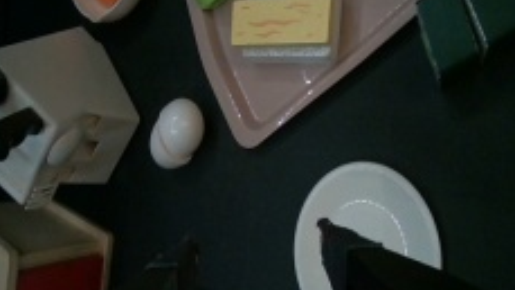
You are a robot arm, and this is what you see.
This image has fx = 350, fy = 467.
Input: Which direction of camera yaw, right or left, would take the tray at (390,3) farther from the middle of the image?
Output: left
Input: Would the tray at (390,3) have to move rightward in the picture to reach its centre?
Output: no
